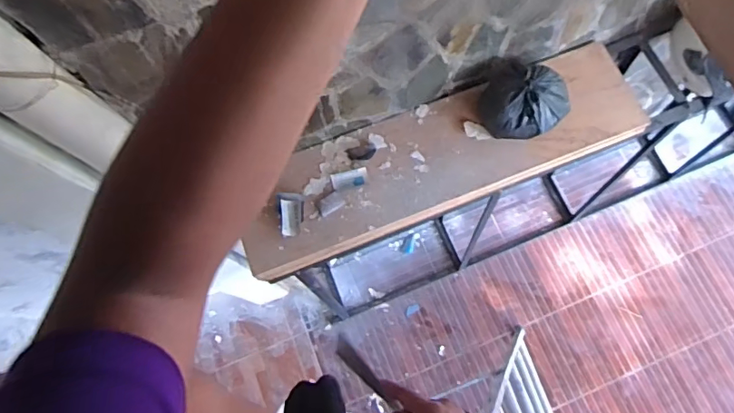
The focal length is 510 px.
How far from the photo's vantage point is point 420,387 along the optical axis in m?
2.430

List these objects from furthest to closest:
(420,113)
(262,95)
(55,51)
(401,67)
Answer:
(420,113) → (401,67) → (55,51) → (262,95)

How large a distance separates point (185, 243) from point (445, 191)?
121.9 cm

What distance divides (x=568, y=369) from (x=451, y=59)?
1769 mm

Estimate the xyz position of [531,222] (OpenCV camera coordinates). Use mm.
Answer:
(864, 85, 2635)

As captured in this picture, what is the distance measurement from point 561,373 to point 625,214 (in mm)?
919

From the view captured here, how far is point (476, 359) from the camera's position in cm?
246.3

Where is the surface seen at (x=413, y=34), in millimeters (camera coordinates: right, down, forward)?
(107, -394, 1170)

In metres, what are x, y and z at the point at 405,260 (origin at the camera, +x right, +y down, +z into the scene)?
(0.197, 0.273, 2.603)

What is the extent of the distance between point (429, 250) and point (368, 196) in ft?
4.147

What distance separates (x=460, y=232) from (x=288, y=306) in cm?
95.4

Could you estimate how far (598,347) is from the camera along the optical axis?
244.0 cm

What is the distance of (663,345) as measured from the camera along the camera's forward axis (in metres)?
2.454

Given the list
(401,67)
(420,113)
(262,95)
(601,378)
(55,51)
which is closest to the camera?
(262,95)

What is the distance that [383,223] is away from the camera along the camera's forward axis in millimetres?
1397

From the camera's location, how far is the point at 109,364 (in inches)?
9.27

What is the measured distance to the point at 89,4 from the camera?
2.670ft

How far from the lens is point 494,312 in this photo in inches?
99.16

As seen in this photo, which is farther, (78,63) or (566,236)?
(566,236)

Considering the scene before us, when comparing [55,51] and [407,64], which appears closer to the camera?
[55,51]

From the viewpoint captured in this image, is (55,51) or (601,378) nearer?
(55,51)

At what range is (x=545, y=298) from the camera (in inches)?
99.11

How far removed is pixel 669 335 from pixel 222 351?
7.262ft
